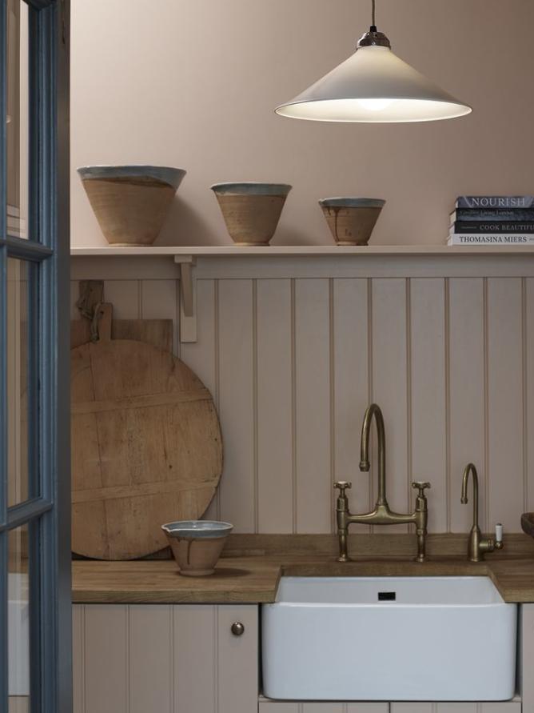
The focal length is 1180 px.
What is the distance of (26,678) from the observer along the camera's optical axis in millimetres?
1490

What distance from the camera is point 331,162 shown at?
3.23 metres

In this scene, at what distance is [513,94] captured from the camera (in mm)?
3194

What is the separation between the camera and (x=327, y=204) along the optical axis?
9.99 ft

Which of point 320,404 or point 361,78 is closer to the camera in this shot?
point 361,78

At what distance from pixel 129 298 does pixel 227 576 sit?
829 millimetres

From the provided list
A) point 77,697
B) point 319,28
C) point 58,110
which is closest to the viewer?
point 58,110

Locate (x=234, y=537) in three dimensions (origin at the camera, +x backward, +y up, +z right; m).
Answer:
(-3.23, -0.49, -0.09)

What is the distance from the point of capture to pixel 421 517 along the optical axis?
10.2 ft

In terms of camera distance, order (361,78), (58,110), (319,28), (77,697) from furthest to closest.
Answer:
1. (319,28)
2. (77,697)
3. (361,78)
4. (58,110)

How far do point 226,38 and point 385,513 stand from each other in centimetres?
136

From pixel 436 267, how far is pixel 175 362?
0.75 metres

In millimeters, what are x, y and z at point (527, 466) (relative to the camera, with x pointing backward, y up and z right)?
(-3194, -300, 708)

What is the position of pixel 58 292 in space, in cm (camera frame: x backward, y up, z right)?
(-158, 9, -28)

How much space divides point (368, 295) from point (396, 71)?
1.16 metres

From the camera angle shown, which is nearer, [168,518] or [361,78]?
[361,78]

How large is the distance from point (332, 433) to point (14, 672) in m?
1.85

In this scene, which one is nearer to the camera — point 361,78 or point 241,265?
point 361,78

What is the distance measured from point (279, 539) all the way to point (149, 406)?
505 mm

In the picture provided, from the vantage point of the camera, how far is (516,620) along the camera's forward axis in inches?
108

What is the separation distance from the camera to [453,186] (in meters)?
3.21

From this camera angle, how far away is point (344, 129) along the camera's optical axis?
10.6 feet

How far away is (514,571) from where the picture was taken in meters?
2.92
